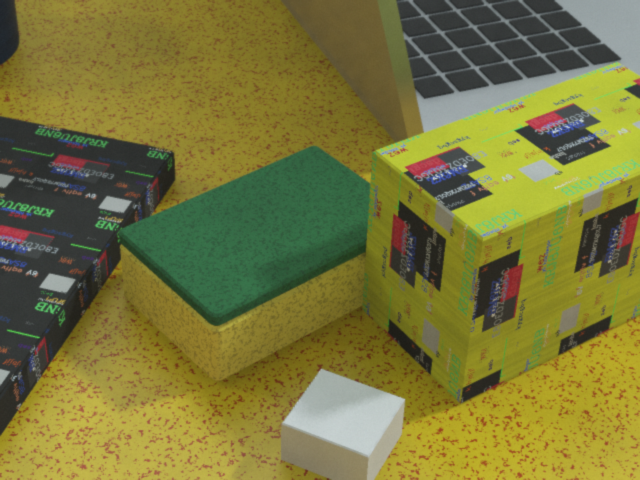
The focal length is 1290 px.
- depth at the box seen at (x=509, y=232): 0.433 meters.
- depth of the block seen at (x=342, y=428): 0.437 meters.
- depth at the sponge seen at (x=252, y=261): 0.482 meters.
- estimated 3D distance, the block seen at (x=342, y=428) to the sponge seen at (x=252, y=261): 0.079 meters.
